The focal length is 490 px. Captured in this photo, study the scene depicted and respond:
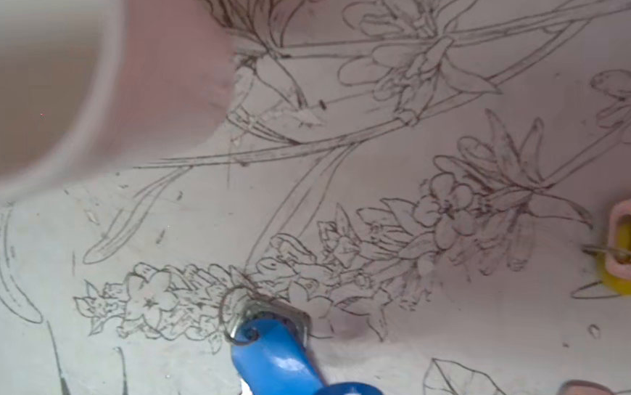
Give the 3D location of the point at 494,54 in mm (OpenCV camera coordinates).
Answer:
(54, -39, 157)

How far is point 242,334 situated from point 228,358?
0.012 m

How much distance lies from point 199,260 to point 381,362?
0.226ft

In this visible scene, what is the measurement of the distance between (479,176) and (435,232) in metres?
0.021

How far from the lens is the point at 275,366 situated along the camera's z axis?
152 mm

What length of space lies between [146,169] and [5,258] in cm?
5.6

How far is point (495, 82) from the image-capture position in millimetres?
158

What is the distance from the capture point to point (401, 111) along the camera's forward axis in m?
0.158

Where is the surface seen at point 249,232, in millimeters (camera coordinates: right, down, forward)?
(-22, 11, 159)

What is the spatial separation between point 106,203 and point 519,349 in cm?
14.4

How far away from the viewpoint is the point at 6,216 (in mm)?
157

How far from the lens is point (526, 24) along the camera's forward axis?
0.515 ft

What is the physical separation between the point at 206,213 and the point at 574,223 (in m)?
0.118

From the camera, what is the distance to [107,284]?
159 millimetres

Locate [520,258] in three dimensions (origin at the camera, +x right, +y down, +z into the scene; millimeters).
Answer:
(66, 19, 160)

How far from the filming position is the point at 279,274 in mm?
159

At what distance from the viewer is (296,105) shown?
15.7cm

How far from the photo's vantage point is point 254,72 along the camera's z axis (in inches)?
6.16
